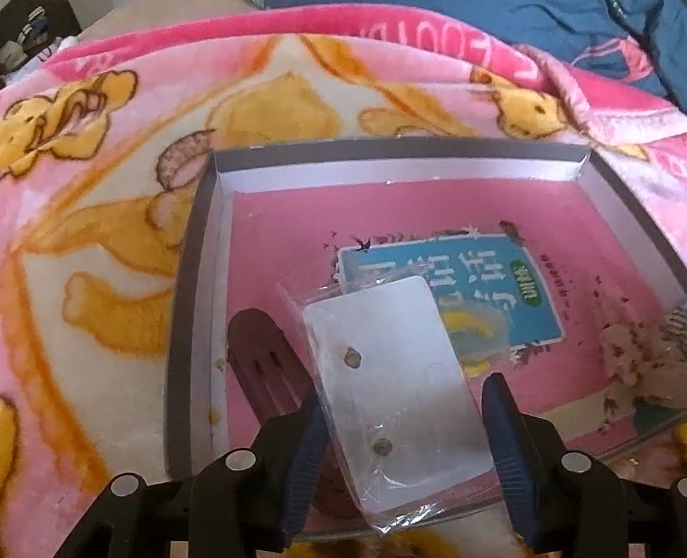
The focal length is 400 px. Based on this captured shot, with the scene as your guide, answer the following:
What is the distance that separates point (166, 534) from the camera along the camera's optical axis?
0.066 meters

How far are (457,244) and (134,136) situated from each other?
30.6 centimetres

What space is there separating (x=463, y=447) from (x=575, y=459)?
3.6 cm

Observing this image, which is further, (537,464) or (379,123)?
(379,123)

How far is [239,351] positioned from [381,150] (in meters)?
0.169

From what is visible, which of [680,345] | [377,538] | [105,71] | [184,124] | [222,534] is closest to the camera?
[222,534]

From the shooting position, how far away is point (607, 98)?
0.370 metres

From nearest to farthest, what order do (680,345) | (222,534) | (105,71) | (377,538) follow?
(222,534), (377,538), (680,345), (105,71)

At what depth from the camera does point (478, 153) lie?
0.280 m

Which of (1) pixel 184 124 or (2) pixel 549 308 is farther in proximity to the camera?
(1) pixel 184 124

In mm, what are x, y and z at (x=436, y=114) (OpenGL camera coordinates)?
(84, 157, -353)

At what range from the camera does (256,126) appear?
334mm

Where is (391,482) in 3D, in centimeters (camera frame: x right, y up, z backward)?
(1.1, -5.3, -9.4)

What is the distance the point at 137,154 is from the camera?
30.9cm

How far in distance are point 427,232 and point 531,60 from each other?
0.999 ft

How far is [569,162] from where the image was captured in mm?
290

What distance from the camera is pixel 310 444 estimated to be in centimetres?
9.2

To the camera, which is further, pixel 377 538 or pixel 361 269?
pixel 361 269

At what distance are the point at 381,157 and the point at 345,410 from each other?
0.693 feet

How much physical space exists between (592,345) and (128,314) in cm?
27.2

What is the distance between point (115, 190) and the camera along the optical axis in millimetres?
279

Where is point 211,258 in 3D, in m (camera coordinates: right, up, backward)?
(-0.078, 0.012, -0.228)

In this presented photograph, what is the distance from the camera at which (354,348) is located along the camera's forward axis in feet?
0.367
